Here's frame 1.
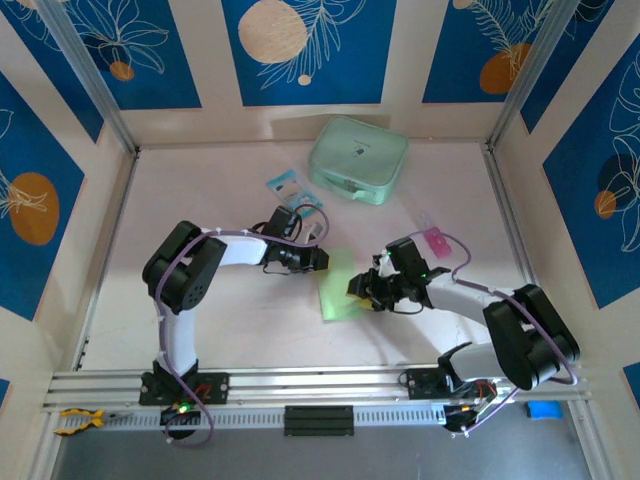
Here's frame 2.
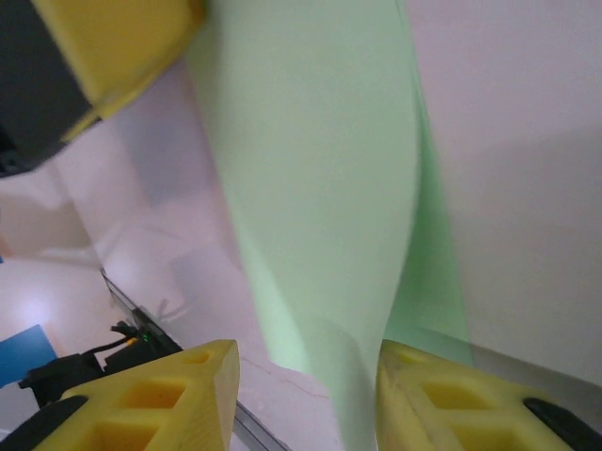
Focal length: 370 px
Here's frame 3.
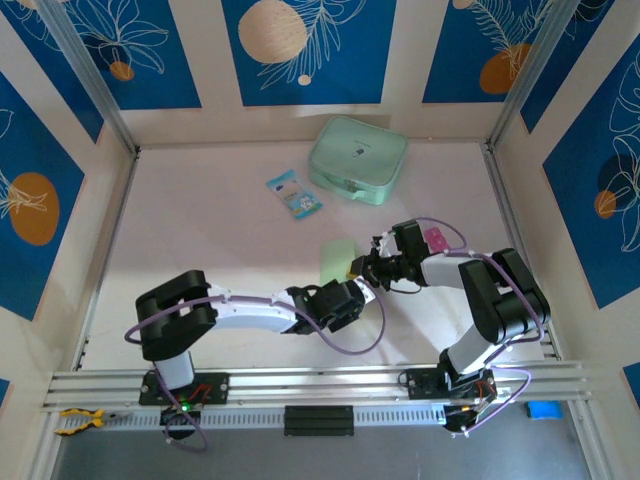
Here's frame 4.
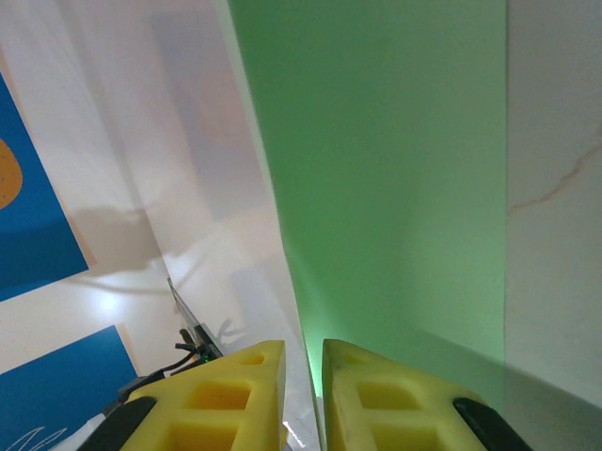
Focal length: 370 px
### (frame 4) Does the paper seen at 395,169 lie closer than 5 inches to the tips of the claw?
Yes.

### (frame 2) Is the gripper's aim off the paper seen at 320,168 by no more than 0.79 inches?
No.

